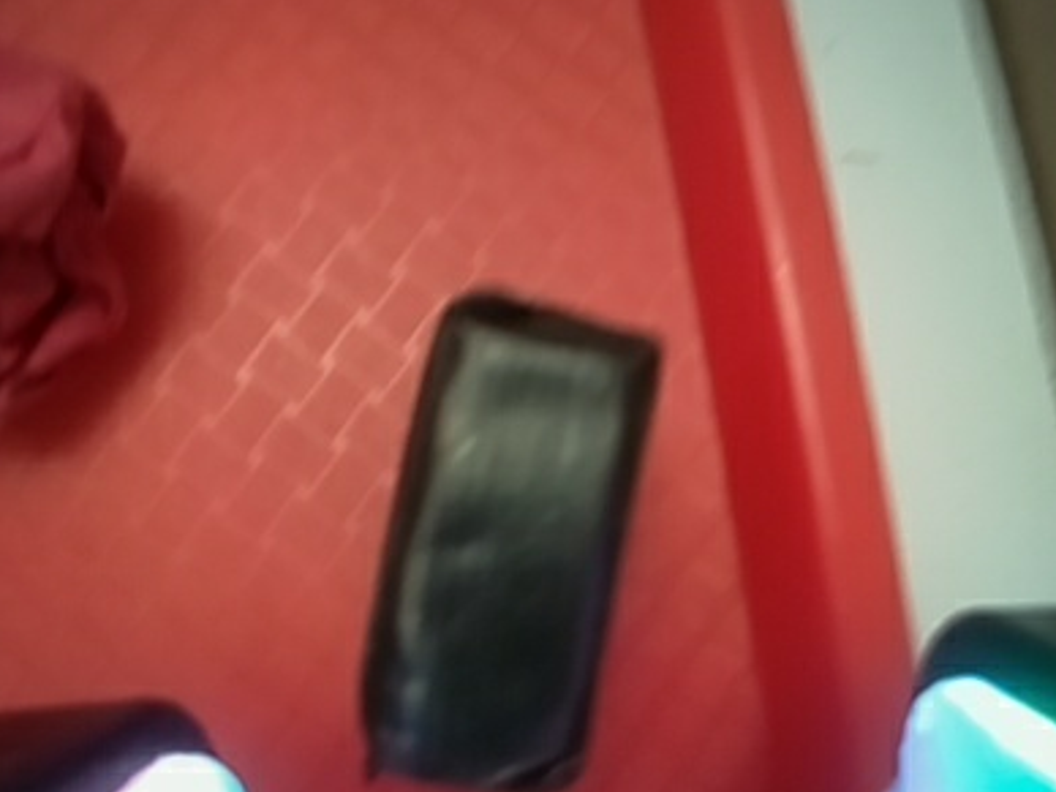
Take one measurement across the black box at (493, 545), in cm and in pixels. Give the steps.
True size ≈ 2.2 cm
Edge pixels: (390, 525), (617, 569)
Size in the image = sqrt((617 - 390)^2 + (569 - 525)^2) = 231 px
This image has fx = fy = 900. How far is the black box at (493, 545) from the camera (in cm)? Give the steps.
Distance = focal length * true size / size in the image = 900 * 2.2 / 231 = 8.6 cm
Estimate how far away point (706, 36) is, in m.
0.118
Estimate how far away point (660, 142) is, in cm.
13.1
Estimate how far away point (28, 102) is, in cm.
8.9
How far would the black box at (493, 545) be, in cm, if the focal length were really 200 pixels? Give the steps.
Distance = focal length * true size / size in the image = 200 * 2.2 / 231 = 1.9 cm
